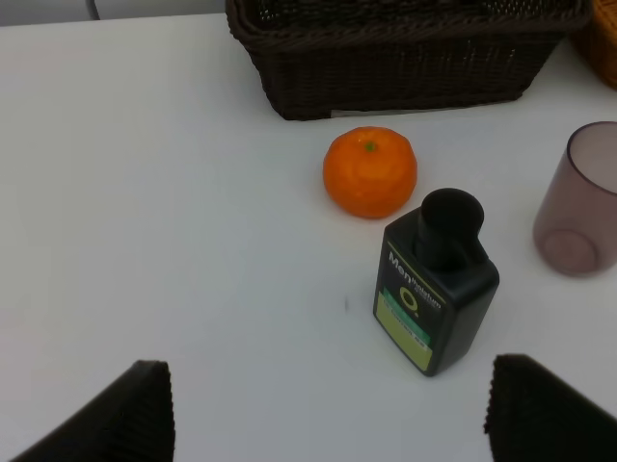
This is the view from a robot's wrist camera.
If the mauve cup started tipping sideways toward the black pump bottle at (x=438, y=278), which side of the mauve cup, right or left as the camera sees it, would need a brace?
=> left
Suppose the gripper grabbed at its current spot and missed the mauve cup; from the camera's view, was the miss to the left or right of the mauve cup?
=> left
